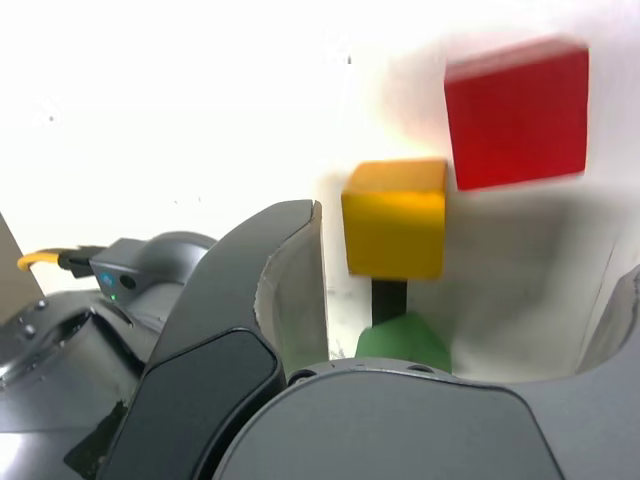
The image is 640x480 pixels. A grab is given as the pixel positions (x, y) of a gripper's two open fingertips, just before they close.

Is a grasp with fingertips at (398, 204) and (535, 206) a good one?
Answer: No

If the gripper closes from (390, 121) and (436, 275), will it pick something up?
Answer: Yes

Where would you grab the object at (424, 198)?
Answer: [[334, 206], [471, 207]]

